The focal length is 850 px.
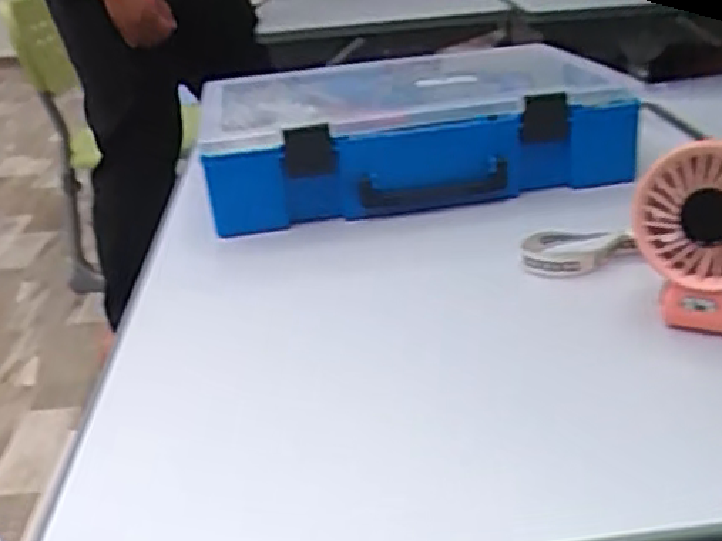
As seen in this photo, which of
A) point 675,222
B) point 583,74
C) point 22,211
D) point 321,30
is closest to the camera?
point 675,222

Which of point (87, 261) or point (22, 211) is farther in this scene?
point (22, 211)

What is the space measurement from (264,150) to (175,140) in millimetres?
985

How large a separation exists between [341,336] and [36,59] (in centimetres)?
151.1

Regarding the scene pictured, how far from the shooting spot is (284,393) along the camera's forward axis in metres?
0.791

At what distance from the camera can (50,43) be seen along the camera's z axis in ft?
6.457

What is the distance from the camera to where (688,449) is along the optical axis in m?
0.573

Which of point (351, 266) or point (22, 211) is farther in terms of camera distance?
point (22, 211)

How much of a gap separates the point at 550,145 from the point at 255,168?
23.6 cm

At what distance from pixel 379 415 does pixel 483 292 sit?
0.205 m

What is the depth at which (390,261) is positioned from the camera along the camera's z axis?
0.648 m

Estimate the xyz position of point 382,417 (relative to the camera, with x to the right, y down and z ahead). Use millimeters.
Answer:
(19, 134, 772)

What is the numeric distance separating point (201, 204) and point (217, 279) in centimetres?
6.3

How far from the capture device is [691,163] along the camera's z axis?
17.82 inches

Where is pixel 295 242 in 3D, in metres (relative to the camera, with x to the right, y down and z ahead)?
(-0.050, -0.021, 0.647)

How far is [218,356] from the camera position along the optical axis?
31.07 inches

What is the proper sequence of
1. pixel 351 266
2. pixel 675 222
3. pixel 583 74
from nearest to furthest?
pixel 675 222 < pixel 351 266 < pixel 583 74

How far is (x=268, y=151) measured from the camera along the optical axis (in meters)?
0.659

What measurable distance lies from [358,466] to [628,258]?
0.373m

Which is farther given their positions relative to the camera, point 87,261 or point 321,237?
point 87,261

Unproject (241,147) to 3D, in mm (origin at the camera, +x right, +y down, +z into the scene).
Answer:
(-93, -95, 663)

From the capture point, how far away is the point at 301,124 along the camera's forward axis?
2.186 feet

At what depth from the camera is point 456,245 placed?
2.133 ft
